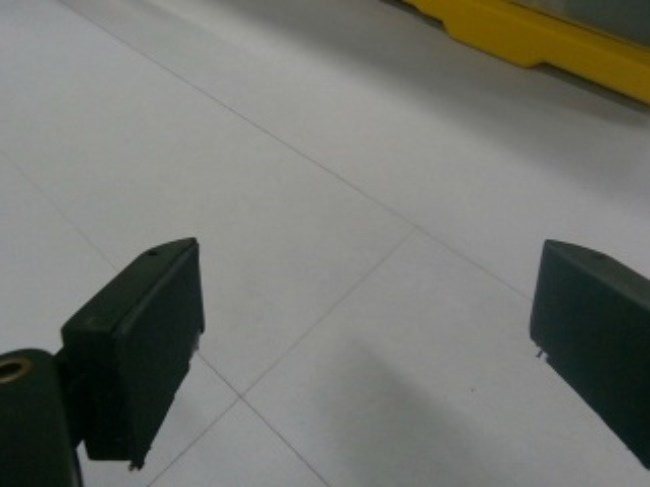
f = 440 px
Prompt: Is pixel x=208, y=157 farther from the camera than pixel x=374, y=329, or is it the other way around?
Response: pixel x=208, y=157

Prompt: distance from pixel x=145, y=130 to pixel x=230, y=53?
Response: 8 cm

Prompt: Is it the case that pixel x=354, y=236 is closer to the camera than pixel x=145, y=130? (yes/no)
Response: yes

